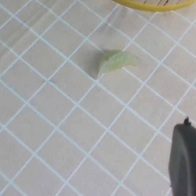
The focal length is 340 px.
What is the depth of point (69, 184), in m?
0.392
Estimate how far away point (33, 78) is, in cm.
43.8
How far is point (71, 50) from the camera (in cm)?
45.7
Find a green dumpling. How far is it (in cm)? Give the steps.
Pixel: (115, 61)
Edges: (98, 66), (133, 54)
Apparent span = √((133 − 98)² + (66 − 54)²) = 37 px
Actual span ≈ 4.6 cm
Depth = focal length × actual span ÷ apparent span = 340 × 4.6 ÷ 37 = 42.3 cm
